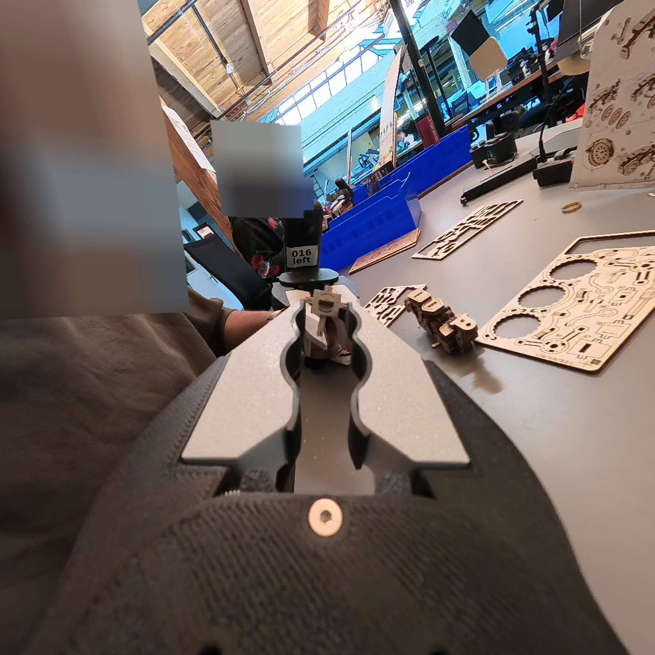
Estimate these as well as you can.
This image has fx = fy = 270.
- Between pixel (583, 136) and pixel (640, 76), which is at greater depth?
A: pixel (583, 136)
B: pixel (640, 76)
- A
- How far is pixel (210, 245) from me, looking through this camera?
A: 92.8 inches
B: 60.5 inches
- B
- Looking at this photo, what's the depth of pixel (334, 396)?
A: 12.0 inches
B: 25.9 inches
- A
- Give me the direct distance from pixel (334, 396) to pixel (583, 136).
A: 16.4 inches
B: 8.2 inches
C: 33.0 inches
- A
